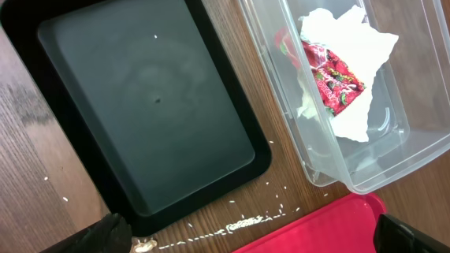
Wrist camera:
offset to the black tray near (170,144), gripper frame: 4.0 inches left / 3.0 inches down / 8.2 inches forward
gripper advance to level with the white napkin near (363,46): 11.3 inches
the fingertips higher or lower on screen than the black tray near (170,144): lower
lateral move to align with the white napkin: 5.8 inches right
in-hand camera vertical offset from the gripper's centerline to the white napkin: 1.3 inches up
